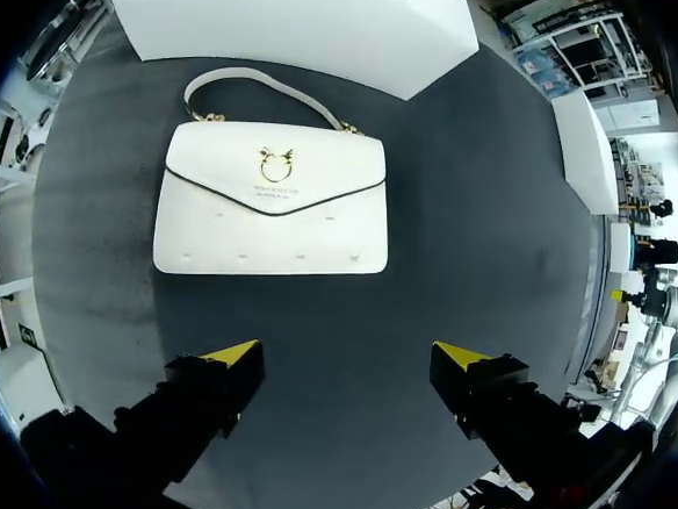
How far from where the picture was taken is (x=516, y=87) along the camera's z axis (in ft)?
1.256

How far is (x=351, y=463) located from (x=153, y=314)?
36.3cm

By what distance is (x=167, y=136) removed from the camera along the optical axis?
204 mm

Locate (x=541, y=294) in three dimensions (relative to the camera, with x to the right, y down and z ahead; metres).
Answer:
(0.458, 0.087, 0.412)

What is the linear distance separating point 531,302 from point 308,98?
545 millimetres

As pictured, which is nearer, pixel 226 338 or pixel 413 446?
pixel 226 338

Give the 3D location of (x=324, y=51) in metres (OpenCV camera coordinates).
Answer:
(-0.017, -0.219, 0.198)

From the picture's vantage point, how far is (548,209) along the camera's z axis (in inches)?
16.25

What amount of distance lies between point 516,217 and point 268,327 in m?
0.443

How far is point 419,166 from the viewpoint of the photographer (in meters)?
0.296

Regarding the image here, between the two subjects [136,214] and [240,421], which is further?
[240,421]

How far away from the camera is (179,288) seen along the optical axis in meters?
0.221

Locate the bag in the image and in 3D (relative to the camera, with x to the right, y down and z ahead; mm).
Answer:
(269, 200), at (-54, -42, 185)

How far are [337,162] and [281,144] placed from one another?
50 millimetres

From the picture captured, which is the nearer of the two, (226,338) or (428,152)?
(226,338)

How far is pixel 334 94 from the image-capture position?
0.841 ft

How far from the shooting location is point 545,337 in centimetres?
43.7

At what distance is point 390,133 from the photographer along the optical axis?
281 millimetres
